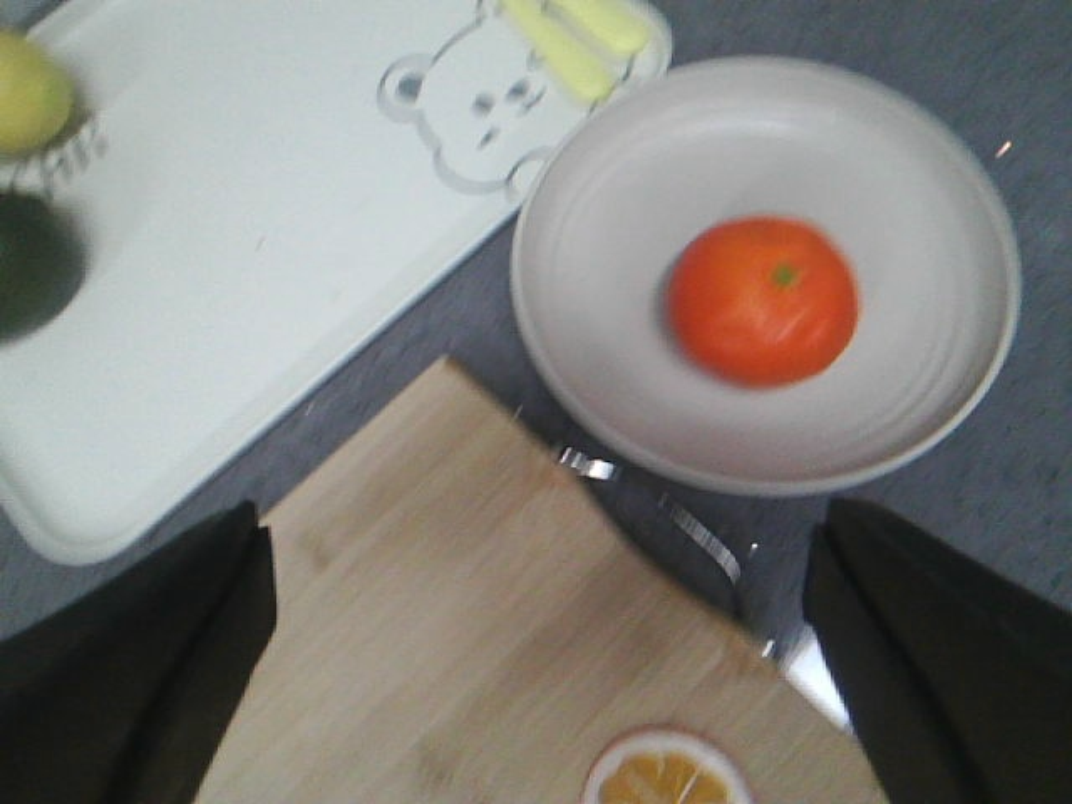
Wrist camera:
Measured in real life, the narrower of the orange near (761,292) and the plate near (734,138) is the orange.
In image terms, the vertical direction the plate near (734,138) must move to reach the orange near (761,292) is down.
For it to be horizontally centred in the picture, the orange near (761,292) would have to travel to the left.
